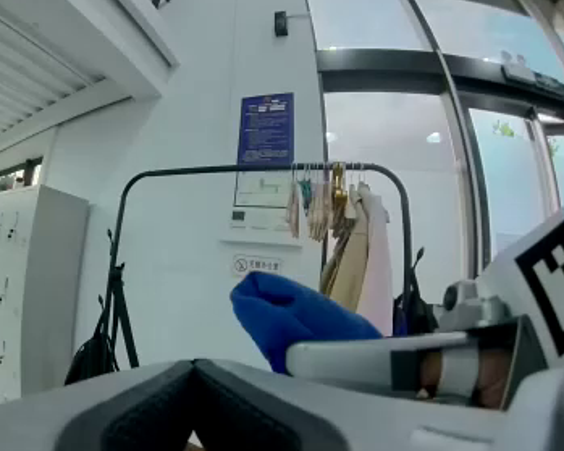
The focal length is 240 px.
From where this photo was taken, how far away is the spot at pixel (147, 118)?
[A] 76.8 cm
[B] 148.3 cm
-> [B] 148.3 cm
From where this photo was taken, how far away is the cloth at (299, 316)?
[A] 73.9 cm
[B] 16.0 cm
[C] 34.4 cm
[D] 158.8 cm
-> [B] 16.0 cm
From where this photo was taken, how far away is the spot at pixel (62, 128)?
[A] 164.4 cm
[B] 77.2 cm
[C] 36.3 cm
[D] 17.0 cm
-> [A] 164.4 cm
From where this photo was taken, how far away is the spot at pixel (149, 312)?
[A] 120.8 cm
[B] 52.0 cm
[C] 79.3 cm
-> [A] 120.8 cm
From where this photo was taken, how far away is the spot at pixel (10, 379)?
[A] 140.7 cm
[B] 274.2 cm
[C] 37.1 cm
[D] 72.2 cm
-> [D] 72.2 cm
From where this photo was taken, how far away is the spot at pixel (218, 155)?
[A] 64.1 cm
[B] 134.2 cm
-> [B] 134.2 cm
